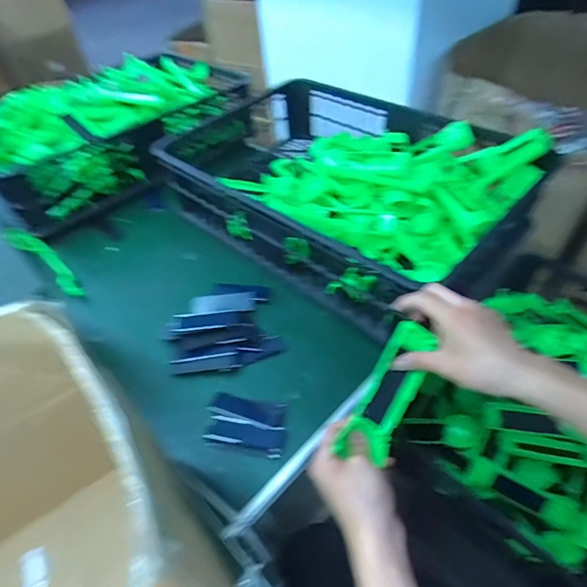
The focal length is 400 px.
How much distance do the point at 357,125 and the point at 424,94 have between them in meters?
0.618

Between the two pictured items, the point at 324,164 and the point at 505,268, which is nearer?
the point at 324,164

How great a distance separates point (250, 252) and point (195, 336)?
18.6 cm

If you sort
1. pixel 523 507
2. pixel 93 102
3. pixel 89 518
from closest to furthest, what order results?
pixel 89 518
pixel 523 507
pixel 93 102

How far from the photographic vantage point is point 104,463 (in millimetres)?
504

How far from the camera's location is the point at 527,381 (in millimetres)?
360

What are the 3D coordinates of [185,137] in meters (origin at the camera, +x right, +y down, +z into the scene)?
(-0.248, -0.357, 0.908)

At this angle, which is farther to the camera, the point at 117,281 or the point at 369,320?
the point at 117,281

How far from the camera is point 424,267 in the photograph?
1.865ft

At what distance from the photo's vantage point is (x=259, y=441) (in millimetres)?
480

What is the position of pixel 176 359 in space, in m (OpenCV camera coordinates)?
(-0.169, 0.095, 0.573)

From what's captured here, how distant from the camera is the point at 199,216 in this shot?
78.6cm

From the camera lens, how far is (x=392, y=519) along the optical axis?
1.139ft

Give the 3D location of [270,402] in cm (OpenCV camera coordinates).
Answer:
(-3.1, 14.3, 51.9)

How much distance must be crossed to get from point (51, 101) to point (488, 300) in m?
1.087

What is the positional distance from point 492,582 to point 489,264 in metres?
0.486

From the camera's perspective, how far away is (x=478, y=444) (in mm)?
661

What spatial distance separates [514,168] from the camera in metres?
0.641

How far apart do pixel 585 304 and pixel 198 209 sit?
3.059 ft

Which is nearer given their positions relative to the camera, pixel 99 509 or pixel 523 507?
pixel 99 509

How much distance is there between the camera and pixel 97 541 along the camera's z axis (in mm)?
470

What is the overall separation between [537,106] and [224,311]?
1.004m

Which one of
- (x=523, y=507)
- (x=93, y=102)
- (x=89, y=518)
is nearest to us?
(x=89, y=518)
